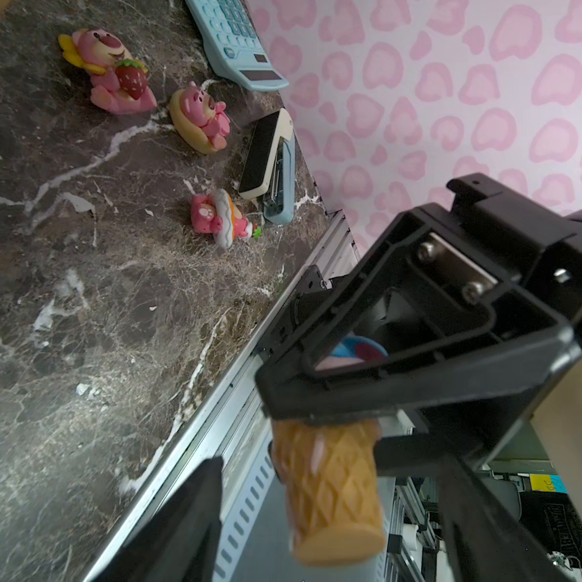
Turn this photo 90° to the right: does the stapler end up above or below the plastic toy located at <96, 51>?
below
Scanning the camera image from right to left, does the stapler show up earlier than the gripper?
no
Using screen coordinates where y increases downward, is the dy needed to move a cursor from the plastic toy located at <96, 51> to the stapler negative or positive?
positive
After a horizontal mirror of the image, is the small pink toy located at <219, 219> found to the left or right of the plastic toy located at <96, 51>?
left
